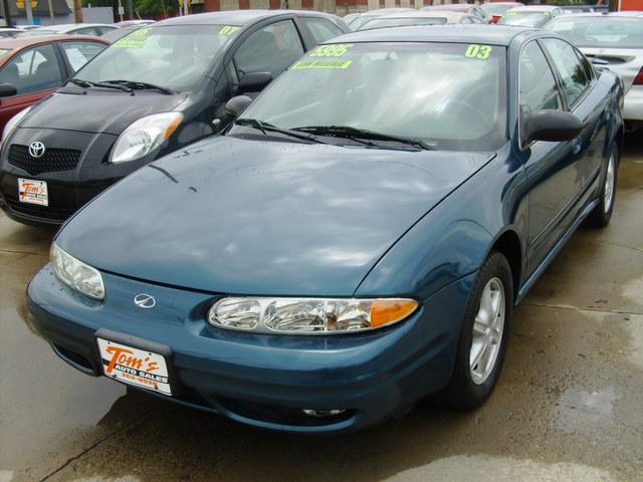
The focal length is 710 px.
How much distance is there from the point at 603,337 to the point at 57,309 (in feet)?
8.37

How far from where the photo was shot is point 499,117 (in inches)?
128

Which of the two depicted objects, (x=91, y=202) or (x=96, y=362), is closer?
(x=96, y=362)

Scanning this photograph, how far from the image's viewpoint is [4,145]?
5.11m

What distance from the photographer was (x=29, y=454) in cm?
271

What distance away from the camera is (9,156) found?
5.02 meters

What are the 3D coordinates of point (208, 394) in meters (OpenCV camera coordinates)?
(-0.37, 0.50, 2.33)

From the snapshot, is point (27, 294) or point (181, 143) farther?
point (181, 143)

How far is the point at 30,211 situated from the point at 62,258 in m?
2.36

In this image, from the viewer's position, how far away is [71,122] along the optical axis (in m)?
4.95

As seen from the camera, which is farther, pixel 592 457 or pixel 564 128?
pixel 564 128

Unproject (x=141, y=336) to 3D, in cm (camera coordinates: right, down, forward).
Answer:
(-60, 32, 236)

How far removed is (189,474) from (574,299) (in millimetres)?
2437

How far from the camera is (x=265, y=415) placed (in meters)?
2.36

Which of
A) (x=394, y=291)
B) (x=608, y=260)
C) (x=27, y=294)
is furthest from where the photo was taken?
(x=608, y=260)

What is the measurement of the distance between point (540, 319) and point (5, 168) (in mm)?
3716

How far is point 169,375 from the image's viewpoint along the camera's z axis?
2340 millimetres

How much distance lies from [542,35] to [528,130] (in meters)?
1.20

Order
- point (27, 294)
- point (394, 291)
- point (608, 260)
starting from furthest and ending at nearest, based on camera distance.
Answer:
point (608, 260) > point (27, 294) > point (394, 291)

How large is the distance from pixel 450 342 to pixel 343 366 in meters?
0.50

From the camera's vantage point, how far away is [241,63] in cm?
570

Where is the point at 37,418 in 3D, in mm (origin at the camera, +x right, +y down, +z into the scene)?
(-1181, 738, 2949)

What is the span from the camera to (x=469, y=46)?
364 cm
